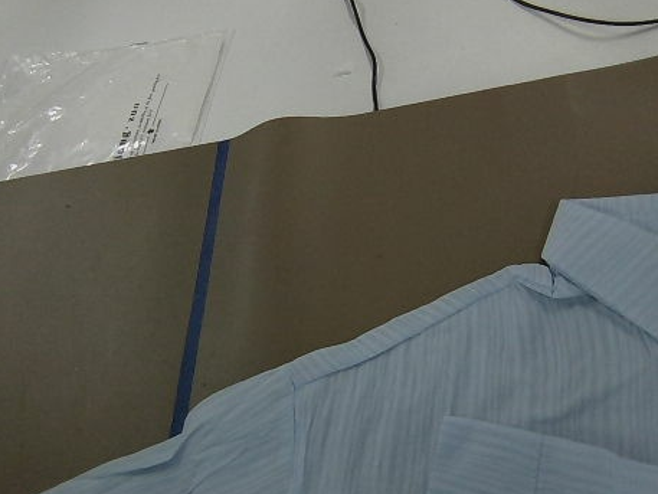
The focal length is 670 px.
distance from camera to the spot at (130, 107): 71 centimetres
the spot at (159, 120) camera range: 68 centimetres
the spot at (49, 121) depth from viewpoint: 74 centimetres
straight-line distance the spot at (177, 177) to the spot at (49, 121): 34 centimetres
Distance (the spot at (130, 107), the spot at (534, 277)): 51 centimetres
the spot at (534, 277) z-depth: 36 centimetres
the spot at (177, 177) depth estimate: 49 centimetres
